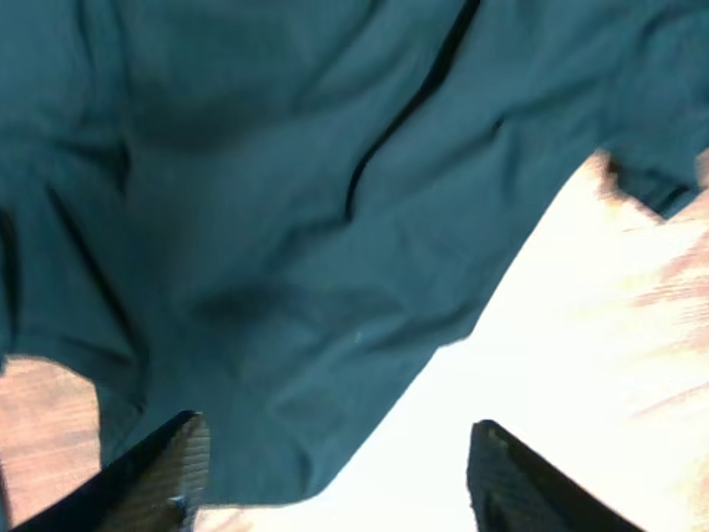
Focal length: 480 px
(1) Say how far the tool tip is from the black garment at pixel (211, 192). Give it in centimetres. Number only.
Solution: 20.2
